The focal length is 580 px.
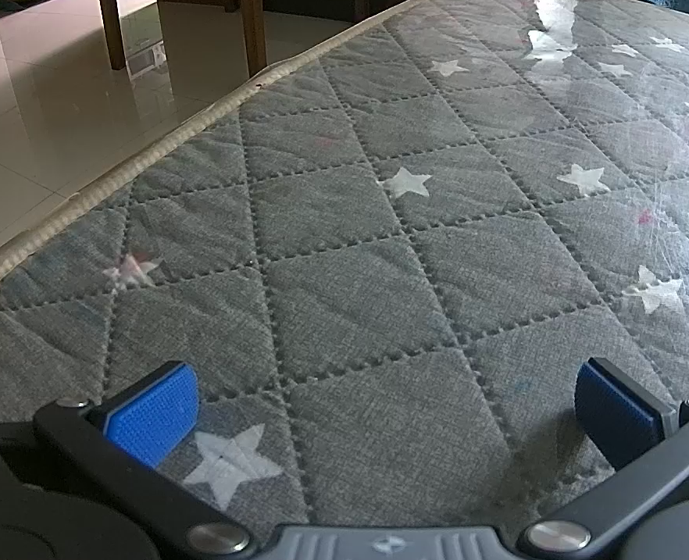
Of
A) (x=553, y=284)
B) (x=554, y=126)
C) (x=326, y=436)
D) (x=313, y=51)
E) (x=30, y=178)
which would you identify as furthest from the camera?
(x=30, y=178)

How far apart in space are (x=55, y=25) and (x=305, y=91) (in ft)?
10.832

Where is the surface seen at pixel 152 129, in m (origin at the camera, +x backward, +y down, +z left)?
(-1.790, -0.480, 0.632)

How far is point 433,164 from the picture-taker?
260 mm

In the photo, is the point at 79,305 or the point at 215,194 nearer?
the point at 79,305

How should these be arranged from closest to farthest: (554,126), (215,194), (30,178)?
1. (215,194)
2. (554,126)
3. (30,178)

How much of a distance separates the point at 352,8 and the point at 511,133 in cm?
243.1

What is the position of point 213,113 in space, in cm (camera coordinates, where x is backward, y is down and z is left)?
(-30.9, -9.1, 7.4)

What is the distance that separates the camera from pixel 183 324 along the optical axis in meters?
0.195

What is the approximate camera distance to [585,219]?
22.7 cm

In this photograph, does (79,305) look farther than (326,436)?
Yes

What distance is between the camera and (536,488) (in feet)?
0.472

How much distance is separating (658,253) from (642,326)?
44 mm

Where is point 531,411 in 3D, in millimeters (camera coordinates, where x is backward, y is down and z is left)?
(-162, 39, -54)

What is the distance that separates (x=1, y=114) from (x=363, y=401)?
2409 millimetres

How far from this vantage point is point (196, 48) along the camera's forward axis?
2326mm

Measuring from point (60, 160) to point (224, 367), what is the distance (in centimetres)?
179.5

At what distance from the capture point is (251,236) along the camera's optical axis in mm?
228

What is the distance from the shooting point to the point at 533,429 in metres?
0.158

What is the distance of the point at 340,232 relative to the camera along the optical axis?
22.8cm

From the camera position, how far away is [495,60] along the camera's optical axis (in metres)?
0.354
